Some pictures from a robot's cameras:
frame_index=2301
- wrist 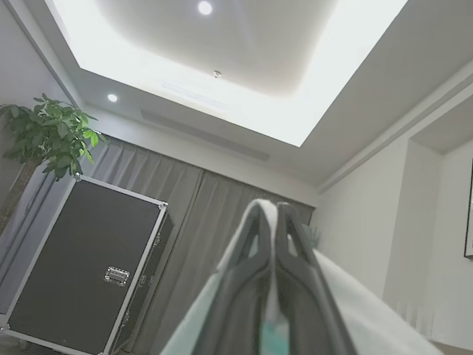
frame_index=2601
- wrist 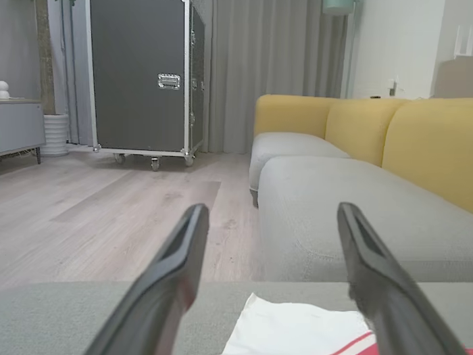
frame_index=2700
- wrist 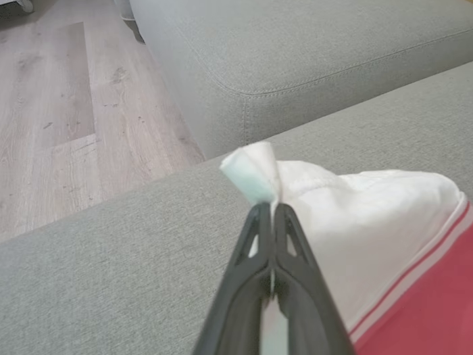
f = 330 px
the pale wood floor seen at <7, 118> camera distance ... 4.1 ft
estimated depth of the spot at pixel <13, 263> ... 0.9 ft
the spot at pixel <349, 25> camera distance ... 1.7 ft
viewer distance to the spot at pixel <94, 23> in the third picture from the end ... 9.6 ft
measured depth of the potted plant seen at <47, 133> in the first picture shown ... 9.6 ft
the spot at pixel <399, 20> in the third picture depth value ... 1.8 ft
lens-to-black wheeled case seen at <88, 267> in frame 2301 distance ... 8.0 ft
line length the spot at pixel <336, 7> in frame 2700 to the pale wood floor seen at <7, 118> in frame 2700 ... 3.9 ft
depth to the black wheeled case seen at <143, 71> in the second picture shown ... 8.3 ft
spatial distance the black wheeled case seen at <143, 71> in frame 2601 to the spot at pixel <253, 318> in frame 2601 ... 8.1 ft
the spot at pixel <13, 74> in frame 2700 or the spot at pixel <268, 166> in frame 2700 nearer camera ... the spot at pixel <268, 166> in frame 2700
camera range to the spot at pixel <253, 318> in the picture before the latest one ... 1.2 ft
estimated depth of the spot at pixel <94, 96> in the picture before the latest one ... 8.4 ft
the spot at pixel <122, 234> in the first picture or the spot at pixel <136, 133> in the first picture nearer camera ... the spot at pixel <122, 234> in the first picture
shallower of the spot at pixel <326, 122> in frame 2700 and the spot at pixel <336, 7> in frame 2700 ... the spot at pixel <326, 122> in frame 2700
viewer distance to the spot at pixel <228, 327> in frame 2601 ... 1.1 ft
